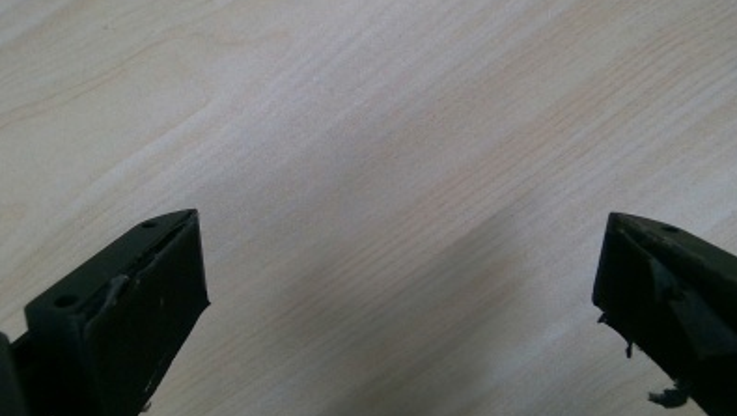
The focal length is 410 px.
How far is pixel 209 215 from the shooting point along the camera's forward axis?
5.23 inches

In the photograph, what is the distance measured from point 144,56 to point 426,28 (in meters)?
0.098

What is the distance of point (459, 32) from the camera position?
135mm

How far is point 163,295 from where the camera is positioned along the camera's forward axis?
2.90 inches

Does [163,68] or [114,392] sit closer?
[114,392]

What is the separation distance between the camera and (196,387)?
0.421 ft

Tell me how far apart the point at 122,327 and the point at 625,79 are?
0.501ft

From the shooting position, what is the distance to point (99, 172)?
135mm

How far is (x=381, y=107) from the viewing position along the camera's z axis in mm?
134

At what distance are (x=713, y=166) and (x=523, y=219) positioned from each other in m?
0.062

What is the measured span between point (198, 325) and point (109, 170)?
0.199 ft

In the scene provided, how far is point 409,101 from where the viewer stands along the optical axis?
134mm

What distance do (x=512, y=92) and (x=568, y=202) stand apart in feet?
0.131

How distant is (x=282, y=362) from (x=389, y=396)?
35mm

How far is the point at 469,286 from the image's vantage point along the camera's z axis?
128 millimetres

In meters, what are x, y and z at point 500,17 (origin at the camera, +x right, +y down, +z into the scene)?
(0.044, -0.063, 0.134)

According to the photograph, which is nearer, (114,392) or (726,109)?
(114,392)

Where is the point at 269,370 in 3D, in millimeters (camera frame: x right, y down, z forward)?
(-31, 51, 128)

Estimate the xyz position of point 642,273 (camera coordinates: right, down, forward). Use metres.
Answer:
(0.051, 0.012, 0.075)

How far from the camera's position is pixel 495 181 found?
131mm

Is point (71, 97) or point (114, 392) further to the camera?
point (71, 97)
